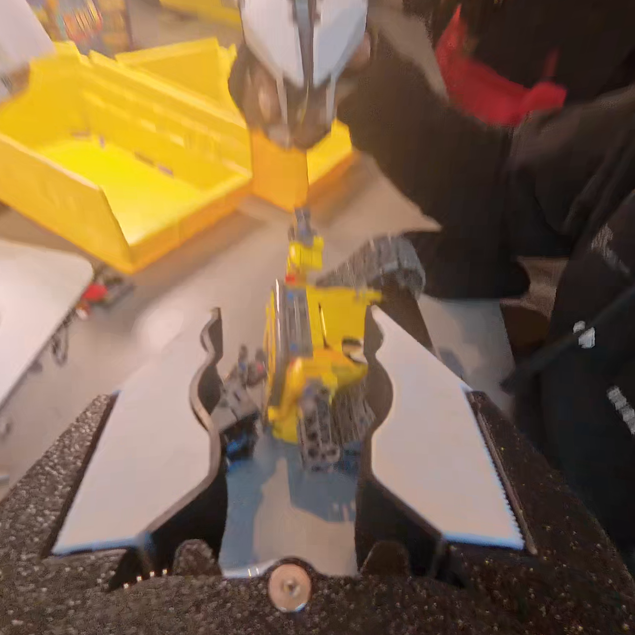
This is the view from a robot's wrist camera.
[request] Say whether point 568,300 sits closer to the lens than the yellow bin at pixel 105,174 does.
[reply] yes
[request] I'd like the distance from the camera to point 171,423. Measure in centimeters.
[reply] 8.1 centimeters
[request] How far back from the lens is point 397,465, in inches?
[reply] 2.9 inches
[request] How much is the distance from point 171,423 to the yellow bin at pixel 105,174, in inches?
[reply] 20.6 inches
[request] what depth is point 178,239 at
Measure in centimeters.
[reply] 40.2 centimeters
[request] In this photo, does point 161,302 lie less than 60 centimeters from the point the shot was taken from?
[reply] yes
